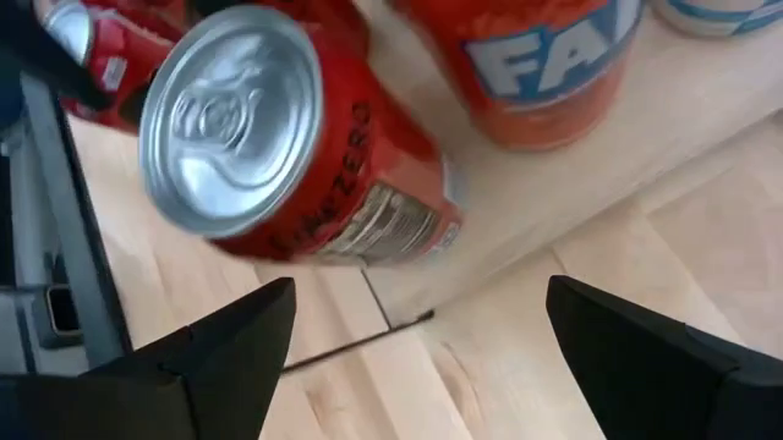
Q1. Suppose the orange can at [531, 54] is rotated so it points at the red can at [295, 170]. Does it then point right or left in the camera's view?
A1. Left

Q2. Moving rightward in the image from the orange can at [531, 54], is the gripper heading toward or away from the red can at [295, 170]?
A2. Away from

